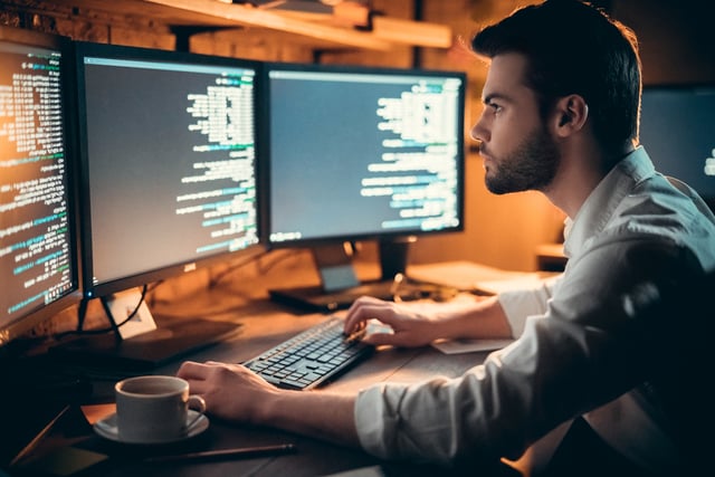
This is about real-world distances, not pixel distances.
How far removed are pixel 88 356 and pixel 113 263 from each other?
0.53 ft

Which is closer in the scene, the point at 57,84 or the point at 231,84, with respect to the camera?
the point at 57,84

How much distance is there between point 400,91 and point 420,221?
33cm

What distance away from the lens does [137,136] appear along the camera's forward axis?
4.57 feet

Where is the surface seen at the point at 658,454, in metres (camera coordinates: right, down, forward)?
(0.42, 0.30, 1.11)

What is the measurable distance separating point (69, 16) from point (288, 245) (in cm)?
66

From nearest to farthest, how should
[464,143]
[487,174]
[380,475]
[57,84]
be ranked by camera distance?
[380,475] < [57,84] < [487,174] < [464,143]

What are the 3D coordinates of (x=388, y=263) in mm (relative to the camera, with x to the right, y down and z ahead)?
(78, 62, 2035)

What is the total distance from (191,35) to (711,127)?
51.9 inches

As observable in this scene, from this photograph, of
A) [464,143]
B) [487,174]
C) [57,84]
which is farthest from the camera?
[464,143]

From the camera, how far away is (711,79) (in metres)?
2.22

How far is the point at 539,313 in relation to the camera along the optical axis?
1.56m

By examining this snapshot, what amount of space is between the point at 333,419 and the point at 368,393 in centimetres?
6

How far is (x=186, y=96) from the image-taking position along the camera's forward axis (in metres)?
1.49

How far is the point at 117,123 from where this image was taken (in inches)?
52.9

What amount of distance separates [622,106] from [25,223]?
912 mm

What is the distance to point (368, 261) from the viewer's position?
7.86ft

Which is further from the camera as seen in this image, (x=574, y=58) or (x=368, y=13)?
(x=368, y=13)

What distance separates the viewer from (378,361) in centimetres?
142

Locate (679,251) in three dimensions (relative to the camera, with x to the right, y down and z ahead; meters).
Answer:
(0.42, 0.02, 1.04)

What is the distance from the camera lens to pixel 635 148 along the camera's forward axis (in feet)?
4.26

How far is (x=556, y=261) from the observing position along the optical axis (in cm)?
215

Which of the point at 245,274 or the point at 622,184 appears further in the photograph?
the point at 245,274
